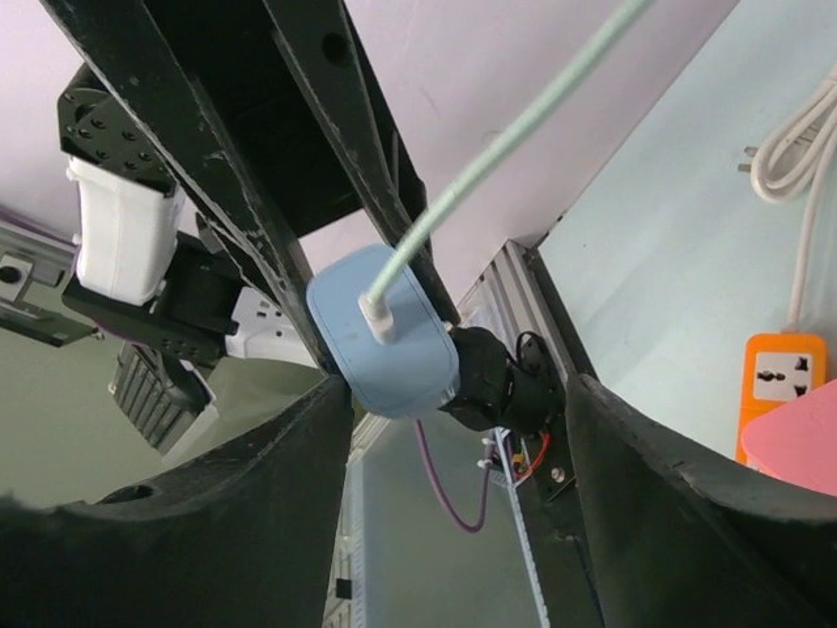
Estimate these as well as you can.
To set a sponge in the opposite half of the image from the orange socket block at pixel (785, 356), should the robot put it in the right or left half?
left
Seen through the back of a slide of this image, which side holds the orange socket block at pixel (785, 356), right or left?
left
